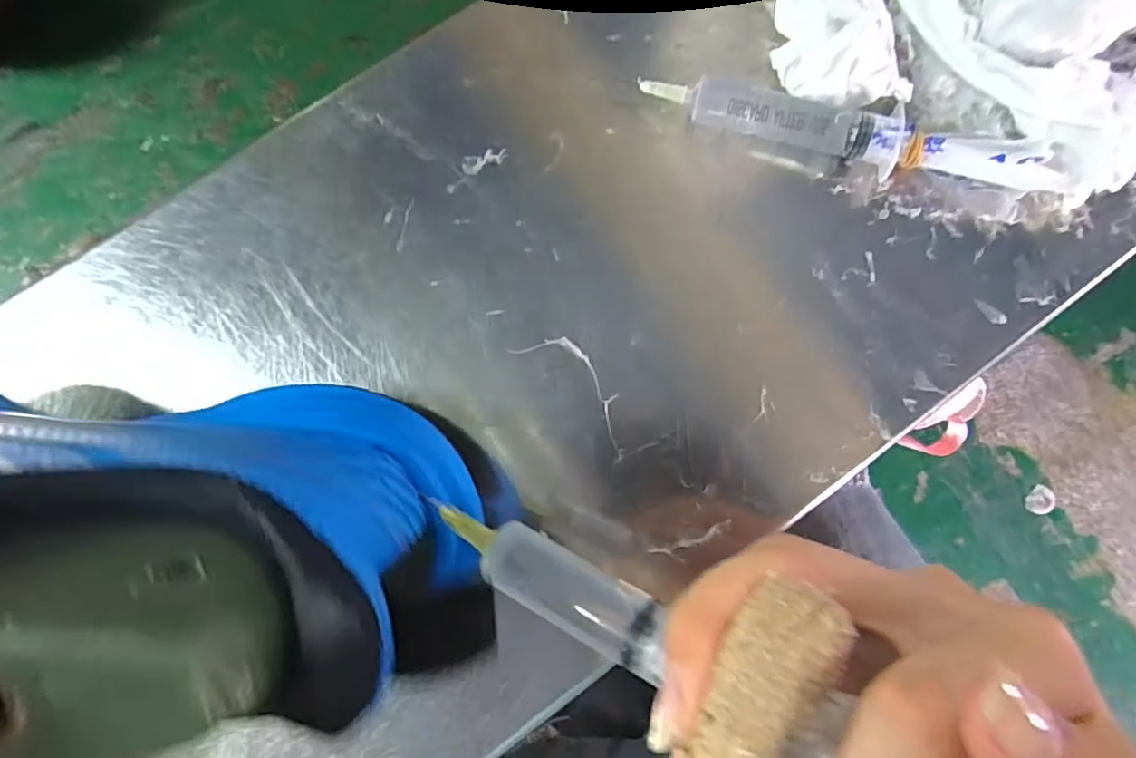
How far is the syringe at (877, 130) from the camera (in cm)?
23.0
